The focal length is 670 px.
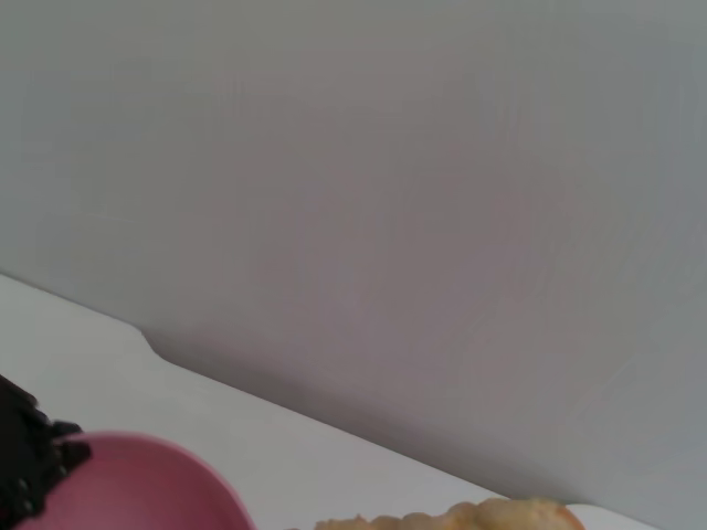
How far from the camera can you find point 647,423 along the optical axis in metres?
0.446

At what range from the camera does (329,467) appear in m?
0.505

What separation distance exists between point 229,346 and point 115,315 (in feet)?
0.371

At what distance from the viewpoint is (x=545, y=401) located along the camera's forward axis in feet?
1.535

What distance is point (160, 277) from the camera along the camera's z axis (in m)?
0.540

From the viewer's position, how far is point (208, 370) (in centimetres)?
58.4

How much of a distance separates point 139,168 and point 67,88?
7.1 cm

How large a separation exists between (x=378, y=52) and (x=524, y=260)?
0.152m

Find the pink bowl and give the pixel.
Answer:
[133,486]

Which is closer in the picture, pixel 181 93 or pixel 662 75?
pixel 662 75

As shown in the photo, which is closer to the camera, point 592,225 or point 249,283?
point 592,225

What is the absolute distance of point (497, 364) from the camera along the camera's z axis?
1.527 feet

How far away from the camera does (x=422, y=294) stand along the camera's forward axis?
0.455 m

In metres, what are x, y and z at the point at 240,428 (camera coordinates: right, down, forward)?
(-0.094, 0.126, 0.520)

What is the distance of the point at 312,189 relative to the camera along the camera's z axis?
1.453 feet

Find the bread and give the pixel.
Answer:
[464, 517]

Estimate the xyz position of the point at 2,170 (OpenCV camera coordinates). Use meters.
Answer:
(-0.287, -0.077, 0.542)

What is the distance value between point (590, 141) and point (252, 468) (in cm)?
32.3

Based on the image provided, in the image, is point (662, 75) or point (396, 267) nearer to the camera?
point (662, 75)
